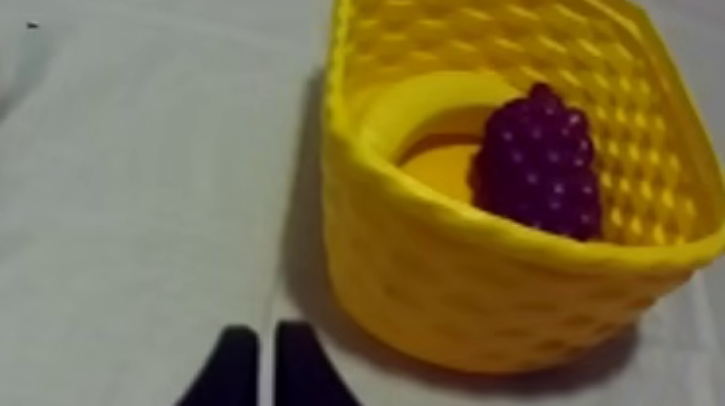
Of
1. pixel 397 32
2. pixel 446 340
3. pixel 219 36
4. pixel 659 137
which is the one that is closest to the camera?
pixel 446 340

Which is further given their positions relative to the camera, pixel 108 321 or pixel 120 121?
pixel 120 121

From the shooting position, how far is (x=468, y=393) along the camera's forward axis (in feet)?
1.047

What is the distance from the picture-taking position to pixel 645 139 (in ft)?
1.220

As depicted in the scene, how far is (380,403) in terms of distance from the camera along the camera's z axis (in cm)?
30.6

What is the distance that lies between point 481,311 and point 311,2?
0.962 ft

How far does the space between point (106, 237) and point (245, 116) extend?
4.40 inches

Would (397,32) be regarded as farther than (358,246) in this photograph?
Yes

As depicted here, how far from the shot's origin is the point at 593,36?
41.1cm

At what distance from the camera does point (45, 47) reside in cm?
40.6

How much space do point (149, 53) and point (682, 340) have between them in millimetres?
336

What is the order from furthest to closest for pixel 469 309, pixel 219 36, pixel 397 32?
pixel 219 36 > pixel 397 32 > pixel 469 309

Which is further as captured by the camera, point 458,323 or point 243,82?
point 243,82

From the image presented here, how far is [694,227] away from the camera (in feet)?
1.044

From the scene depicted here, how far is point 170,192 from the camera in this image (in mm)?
357

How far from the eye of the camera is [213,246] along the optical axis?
13.43 inches

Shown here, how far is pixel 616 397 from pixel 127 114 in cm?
28.3

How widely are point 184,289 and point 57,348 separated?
0.203 ft

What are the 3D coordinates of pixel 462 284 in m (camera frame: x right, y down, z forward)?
(0.035, 0.028, 0.265)

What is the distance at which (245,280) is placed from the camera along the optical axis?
33.2cm

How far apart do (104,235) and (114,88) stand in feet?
0.340

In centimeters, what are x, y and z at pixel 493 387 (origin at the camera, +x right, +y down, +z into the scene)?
(5.8, 8.1, 32.4)

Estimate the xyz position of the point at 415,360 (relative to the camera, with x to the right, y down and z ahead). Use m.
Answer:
(0.023, 0.068, 0.325)
